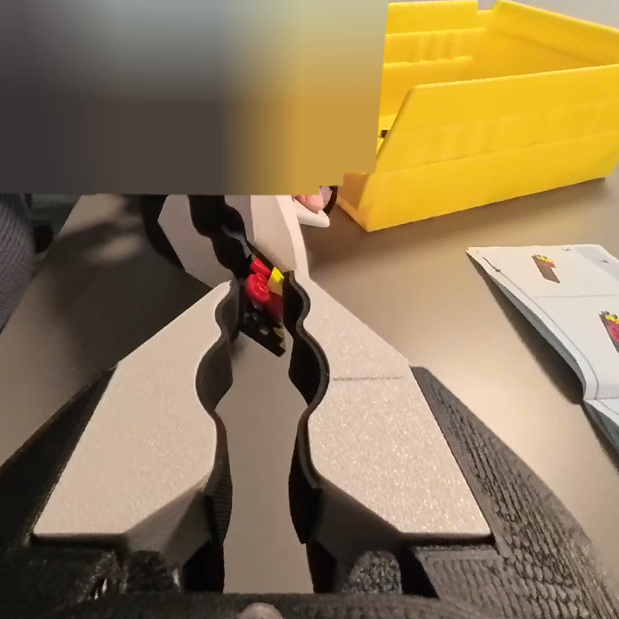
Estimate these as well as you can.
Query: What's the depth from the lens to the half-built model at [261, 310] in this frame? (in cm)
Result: 14.7 centimetres
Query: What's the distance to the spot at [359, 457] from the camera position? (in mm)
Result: 76 millimetres
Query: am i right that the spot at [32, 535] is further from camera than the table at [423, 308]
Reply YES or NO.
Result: NO
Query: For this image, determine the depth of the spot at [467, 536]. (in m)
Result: 0.066 metres
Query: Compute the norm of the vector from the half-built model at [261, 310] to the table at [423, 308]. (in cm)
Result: 15.5 centimetres
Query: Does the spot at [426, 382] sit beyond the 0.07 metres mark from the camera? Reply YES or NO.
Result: YES
